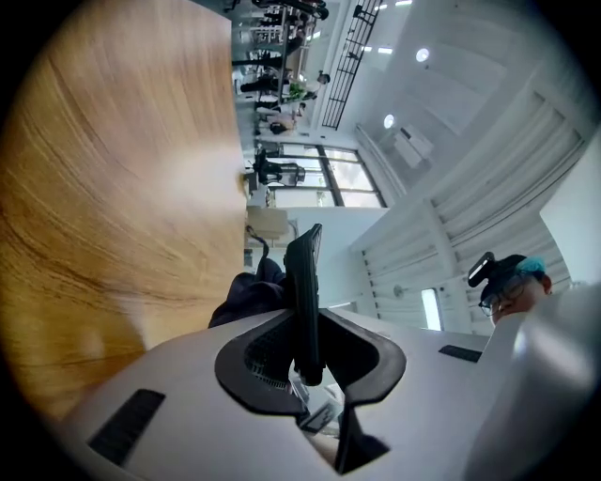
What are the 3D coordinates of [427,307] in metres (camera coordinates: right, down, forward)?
(1.434, 0.801, 1.250)

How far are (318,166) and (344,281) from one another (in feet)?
12.520

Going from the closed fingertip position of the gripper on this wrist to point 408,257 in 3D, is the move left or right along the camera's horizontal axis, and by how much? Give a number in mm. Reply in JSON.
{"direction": "right", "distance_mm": 1633}

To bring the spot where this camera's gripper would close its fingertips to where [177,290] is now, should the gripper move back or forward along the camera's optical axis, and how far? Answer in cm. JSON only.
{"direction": "forward", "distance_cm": 9.9}

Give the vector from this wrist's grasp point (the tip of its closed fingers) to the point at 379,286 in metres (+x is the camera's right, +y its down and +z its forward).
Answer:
(1.536, 0.913, 2.525)

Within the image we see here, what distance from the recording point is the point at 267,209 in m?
2.969

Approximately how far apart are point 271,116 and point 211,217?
5.457m

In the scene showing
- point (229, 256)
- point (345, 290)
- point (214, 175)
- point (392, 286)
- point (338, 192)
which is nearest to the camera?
point (214, 175)

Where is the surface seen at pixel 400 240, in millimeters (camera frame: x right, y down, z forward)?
(1580, 36, 2082)

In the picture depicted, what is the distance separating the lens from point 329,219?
3444 mm

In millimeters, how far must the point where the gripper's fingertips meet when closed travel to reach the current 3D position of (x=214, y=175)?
509

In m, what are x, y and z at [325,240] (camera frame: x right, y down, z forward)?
(0.485, 0.049, 3.218)

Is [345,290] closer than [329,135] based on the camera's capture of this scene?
Yes

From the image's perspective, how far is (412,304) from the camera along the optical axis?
1.828 metres

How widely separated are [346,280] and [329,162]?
161.06 inches

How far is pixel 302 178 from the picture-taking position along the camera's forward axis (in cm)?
236.2

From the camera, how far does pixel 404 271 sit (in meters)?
2.036

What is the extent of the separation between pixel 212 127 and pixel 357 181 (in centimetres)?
516.9

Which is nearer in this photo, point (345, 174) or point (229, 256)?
point (229, 256)

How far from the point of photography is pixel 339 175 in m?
4.643

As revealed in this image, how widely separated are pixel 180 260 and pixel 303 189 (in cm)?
416.6

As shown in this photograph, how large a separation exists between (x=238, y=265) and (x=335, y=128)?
700.7cm

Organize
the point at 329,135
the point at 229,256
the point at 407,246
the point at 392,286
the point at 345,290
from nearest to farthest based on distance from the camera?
the point at 229,256, the point at 407,246, the point at 392,286, the point at 345,290, the point at 329,135

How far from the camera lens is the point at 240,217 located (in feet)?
2.619

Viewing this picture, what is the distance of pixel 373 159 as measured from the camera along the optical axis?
4811mm

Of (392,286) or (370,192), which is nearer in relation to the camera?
(392,286)

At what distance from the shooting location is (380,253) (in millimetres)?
2576
